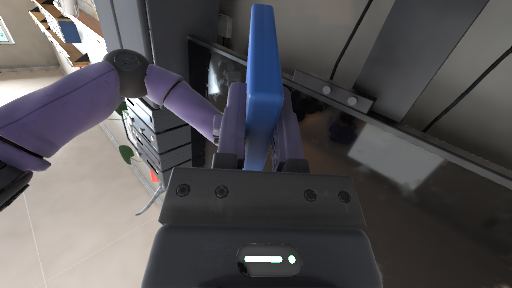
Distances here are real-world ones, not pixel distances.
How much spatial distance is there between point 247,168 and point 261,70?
0.068 meters

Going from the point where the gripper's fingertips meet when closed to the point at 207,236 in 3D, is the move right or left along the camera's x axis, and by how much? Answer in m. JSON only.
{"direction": "left", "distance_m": 0.016}

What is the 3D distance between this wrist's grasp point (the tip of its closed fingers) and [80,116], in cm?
29.2

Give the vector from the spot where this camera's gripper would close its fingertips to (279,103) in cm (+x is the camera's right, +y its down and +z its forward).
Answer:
(0.9, 1.5, -4.1)

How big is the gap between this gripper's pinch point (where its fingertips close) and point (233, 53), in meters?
0.437

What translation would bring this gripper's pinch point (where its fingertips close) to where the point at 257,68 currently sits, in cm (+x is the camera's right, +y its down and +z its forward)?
(-0.1, -0.4, -3.4)

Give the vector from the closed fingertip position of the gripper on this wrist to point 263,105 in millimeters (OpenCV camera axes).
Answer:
(2, 15, -41)

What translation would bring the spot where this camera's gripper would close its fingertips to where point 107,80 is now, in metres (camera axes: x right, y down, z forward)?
(-0.227, -0.064, 0.165)

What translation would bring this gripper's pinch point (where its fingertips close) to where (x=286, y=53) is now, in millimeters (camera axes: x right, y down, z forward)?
(100, -270, 516)

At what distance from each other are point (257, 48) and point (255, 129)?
0.044 meters

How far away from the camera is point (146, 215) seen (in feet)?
8.306

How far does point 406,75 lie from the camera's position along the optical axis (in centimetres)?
30.5

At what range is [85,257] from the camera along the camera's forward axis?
2059 millimetres

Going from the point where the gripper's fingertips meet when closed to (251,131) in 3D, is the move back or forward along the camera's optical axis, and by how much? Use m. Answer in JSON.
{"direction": "back", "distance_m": 0.026}

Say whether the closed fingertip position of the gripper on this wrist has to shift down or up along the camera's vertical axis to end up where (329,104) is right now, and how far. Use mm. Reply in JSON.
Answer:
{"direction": "up", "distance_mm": 44}

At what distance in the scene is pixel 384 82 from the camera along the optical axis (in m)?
0.328

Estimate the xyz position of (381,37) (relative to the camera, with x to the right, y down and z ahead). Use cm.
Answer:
(20.2, -17.1, 31.0)

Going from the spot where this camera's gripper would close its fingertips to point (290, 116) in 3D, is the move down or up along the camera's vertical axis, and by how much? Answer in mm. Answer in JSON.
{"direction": "down", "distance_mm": 18}

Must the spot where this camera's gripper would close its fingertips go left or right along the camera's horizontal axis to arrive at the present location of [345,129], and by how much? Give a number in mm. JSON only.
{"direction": "right", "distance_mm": 168}
